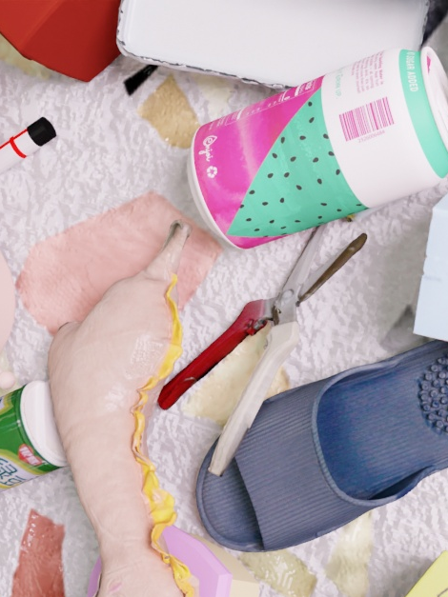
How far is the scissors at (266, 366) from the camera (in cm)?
59.7
